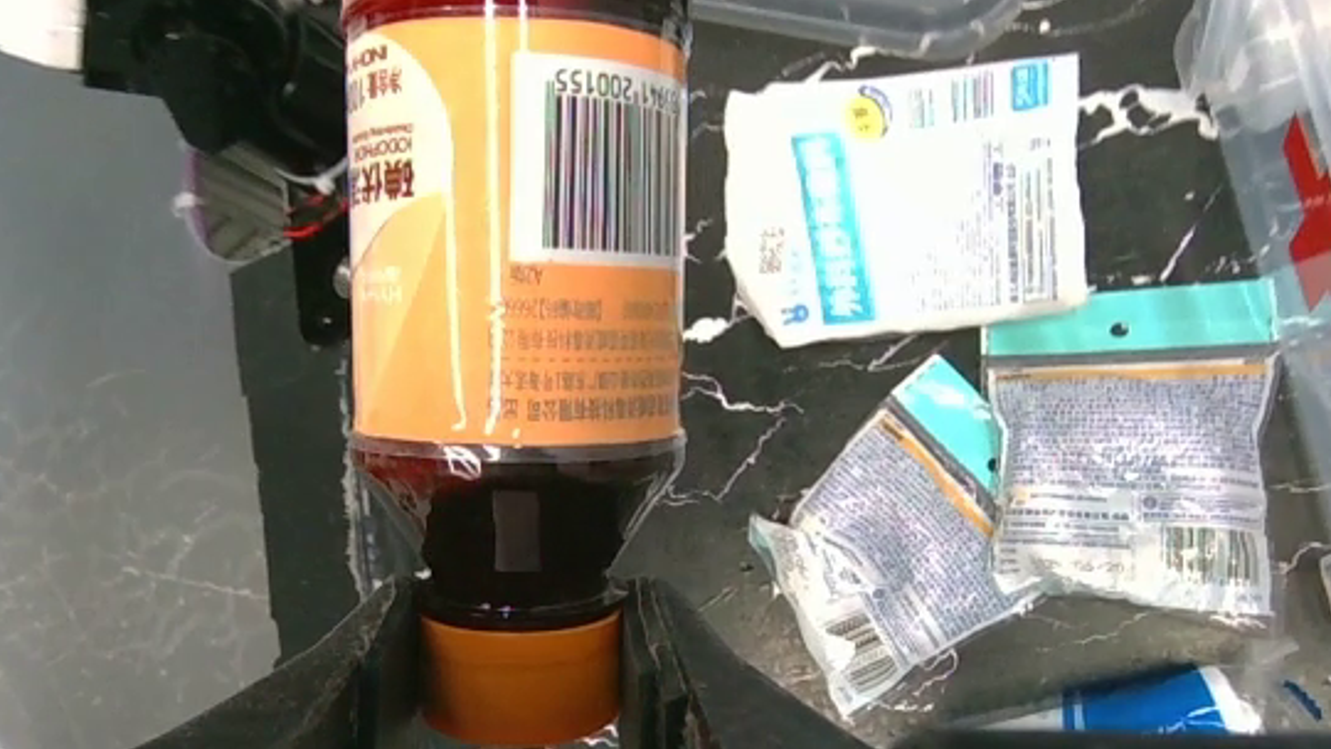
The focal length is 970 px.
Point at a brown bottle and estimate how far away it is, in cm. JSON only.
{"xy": [516, 43], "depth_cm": 10.5}
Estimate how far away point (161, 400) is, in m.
0.479
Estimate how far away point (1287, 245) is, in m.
0.257
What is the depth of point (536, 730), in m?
0.123
